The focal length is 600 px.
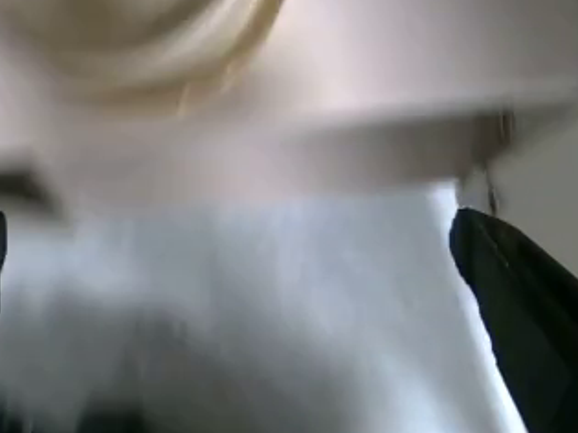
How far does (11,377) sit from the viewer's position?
683 mm

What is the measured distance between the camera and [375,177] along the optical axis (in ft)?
1.89

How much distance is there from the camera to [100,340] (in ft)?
2.22

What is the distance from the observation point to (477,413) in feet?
2.14

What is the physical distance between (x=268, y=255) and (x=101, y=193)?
0.20 metres

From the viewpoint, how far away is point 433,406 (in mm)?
655

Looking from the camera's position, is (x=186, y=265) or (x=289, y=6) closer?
(x=289, y=6)

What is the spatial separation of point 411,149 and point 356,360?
235mm

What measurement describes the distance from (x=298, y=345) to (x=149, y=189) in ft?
0.77

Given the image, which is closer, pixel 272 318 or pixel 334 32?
pixel 334 32

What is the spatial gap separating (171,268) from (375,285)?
8.87 inches

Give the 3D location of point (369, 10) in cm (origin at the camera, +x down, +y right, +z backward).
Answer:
(-10.1, 3.8, -31.0)

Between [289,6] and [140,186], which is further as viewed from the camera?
[140,186]

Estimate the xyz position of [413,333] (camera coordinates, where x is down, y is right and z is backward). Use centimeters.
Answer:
(12.4, 12.9, -66.0)

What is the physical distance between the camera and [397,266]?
2.179 ft

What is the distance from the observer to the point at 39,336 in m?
0.68

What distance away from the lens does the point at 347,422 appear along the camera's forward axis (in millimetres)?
660

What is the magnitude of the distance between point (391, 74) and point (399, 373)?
429 millimetres

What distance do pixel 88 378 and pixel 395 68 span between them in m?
0.54

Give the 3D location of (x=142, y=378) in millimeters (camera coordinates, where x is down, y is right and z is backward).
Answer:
(189, -169, -673)

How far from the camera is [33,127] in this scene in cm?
31.5
